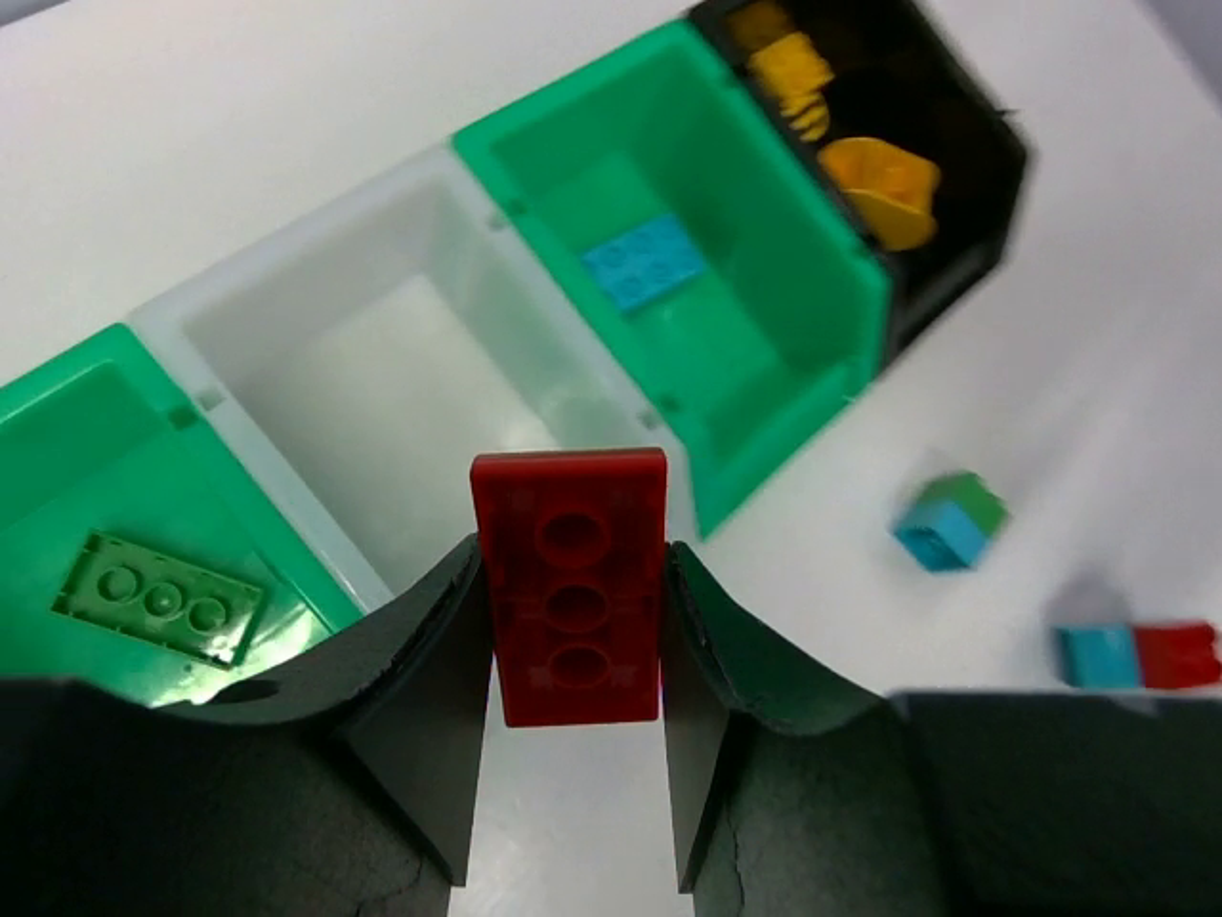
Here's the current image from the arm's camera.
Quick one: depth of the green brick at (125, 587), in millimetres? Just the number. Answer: 269
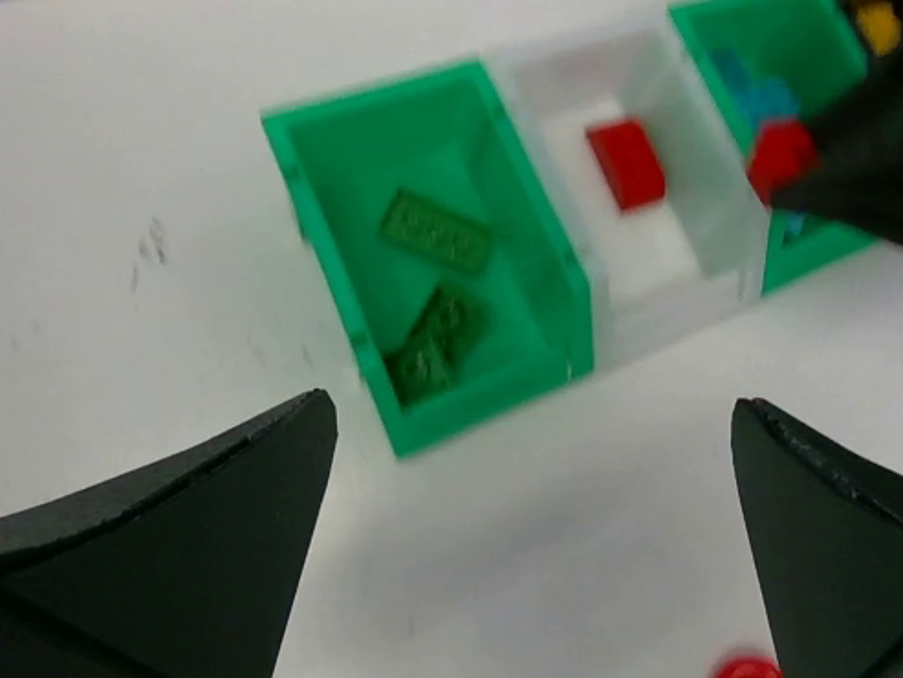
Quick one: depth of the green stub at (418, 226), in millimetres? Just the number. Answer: 424
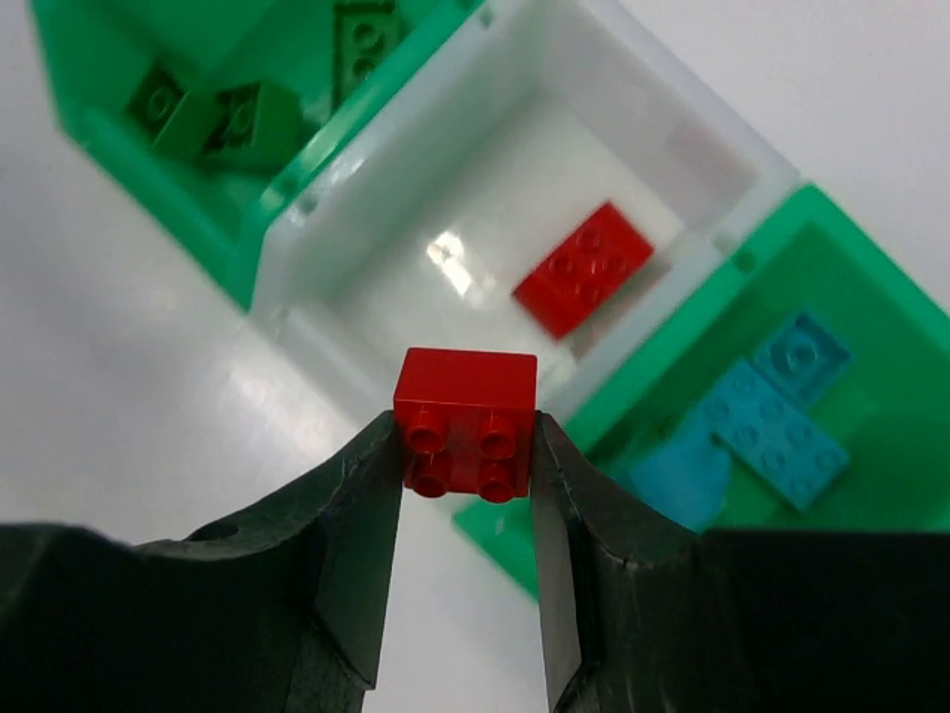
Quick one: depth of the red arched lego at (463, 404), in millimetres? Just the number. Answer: 127
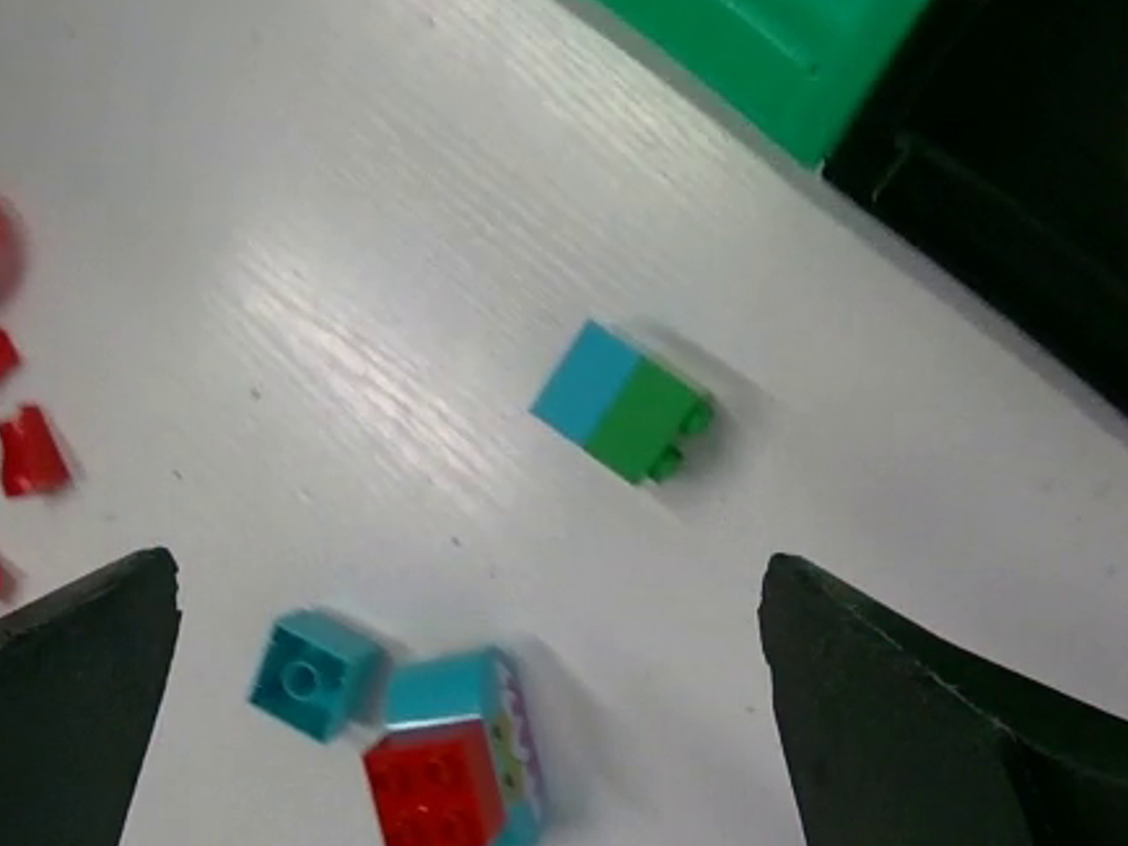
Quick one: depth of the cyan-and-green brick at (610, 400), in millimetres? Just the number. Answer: 287
